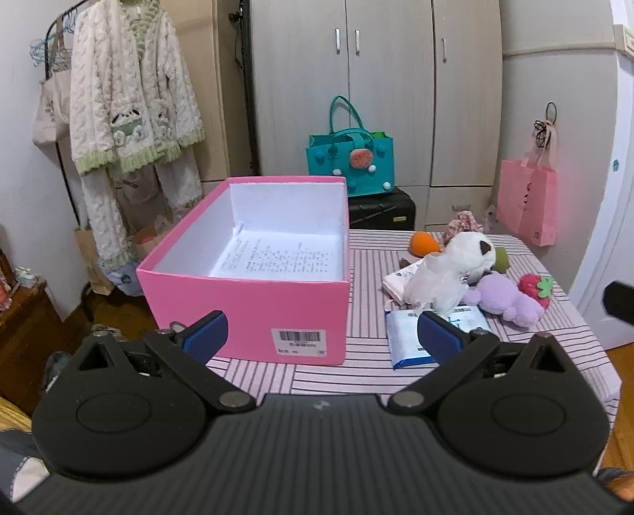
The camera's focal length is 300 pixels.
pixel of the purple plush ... 503,297
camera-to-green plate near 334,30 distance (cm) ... no green plate in view
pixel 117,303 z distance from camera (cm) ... 131
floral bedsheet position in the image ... no floral bedsheet in this image
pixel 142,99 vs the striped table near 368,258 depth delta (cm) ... 29
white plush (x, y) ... 473,253
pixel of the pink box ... 253,300
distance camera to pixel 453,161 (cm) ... 115
